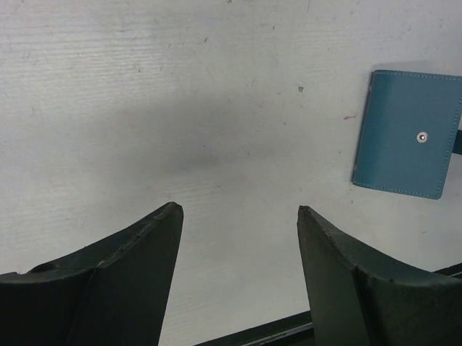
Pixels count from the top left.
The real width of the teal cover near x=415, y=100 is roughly 7.7 centimeters.
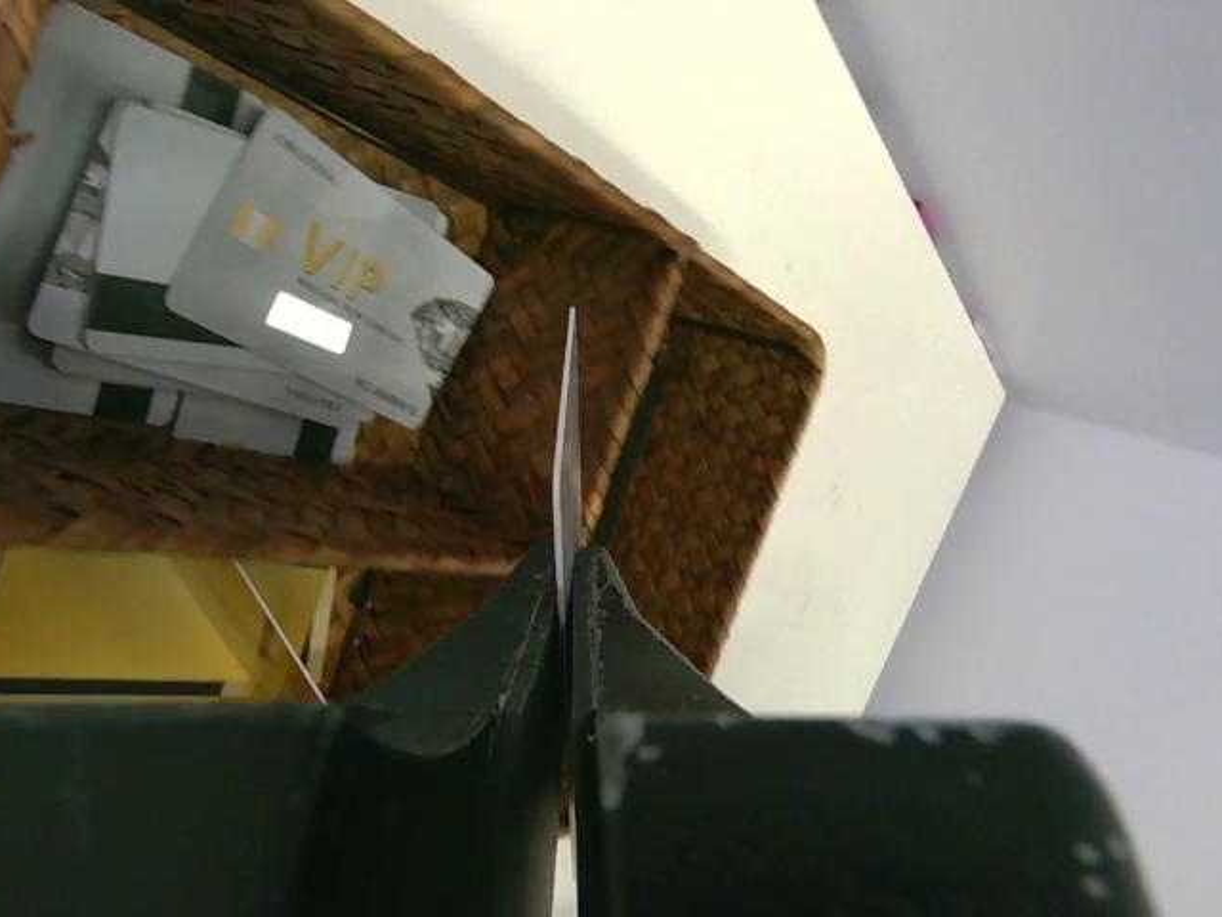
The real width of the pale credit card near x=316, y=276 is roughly 5.3 centimeters.
